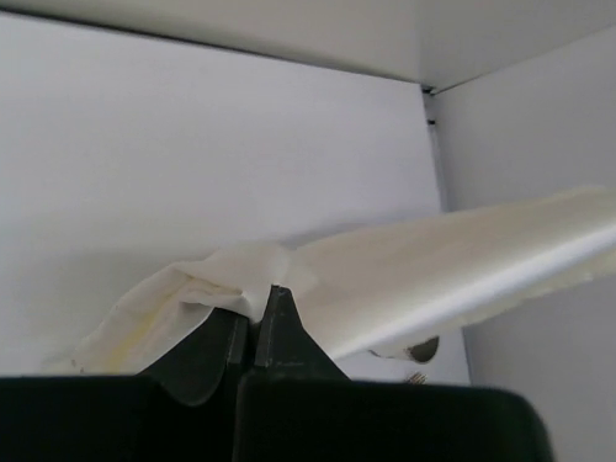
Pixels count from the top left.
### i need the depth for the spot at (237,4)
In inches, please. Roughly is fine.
~21 inches

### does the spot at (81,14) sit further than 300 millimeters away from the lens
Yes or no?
Yes

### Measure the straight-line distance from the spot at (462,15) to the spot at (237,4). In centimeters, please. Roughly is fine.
~29 centimeters

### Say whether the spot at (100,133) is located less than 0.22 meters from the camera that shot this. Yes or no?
No

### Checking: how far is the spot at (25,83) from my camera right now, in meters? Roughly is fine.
~0.45 meters

